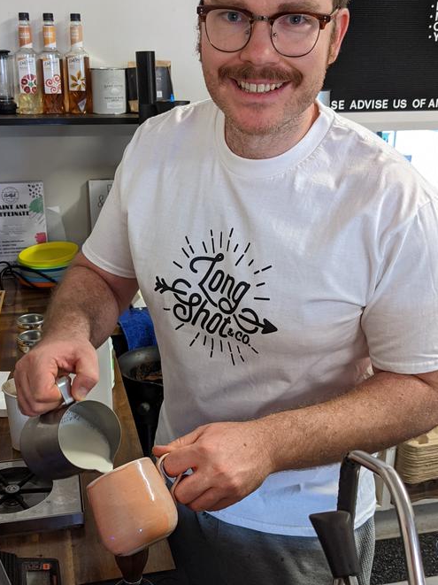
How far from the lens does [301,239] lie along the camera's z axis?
1.14 metres

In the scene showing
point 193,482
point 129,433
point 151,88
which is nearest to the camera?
point 193,482

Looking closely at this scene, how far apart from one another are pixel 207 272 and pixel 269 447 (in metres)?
0.37

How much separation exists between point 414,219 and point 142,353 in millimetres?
1166

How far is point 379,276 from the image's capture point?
111 cm

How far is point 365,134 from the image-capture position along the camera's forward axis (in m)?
1.19

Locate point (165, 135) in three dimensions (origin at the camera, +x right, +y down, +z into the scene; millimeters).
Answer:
(-112, -325, 1344)

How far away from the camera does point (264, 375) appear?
1.22 m

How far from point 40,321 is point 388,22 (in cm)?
160

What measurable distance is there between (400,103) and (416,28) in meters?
0.26

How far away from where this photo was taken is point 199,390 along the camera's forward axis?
1284mm

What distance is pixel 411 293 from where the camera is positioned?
108cm

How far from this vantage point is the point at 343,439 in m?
1.06

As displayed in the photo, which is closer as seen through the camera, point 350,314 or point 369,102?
point 350,314

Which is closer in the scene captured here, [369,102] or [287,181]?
[287,181]

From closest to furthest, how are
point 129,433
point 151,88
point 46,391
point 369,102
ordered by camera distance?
1. point 46,391
2. point 129,433
3. point 151,88
4. point 369,102

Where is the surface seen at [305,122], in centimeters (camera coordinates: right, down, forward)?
(16, -31, 119)

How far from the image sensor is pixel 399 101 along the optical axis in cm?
240

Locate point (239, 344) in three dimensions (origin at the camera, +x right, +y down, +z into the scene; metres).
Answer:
(0.04, 0.10, 1.21)

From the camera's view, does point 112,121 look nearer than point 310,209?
No

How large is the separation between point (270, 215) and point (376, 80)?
144cm

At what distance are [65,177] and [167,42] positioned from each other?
0.58 m

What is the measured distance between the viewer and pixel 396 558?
232 centimetres
